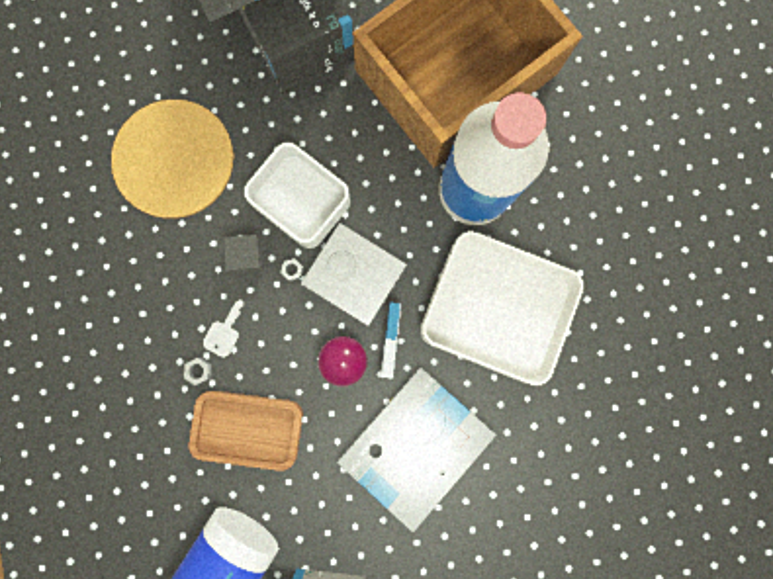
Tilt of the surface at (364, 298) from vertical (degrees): 90 degrees
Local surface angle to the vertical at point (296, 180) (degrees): 90 degrees
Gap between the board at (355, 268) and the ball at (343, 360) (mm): 16mm
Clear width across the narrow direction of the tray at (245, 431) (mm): 43mm
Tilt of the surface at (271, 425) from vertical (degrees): 90 degrees
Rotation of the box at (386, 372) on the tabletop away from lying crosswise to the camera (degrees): 83 degrees
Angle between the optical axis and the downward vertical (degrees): 5 degrees
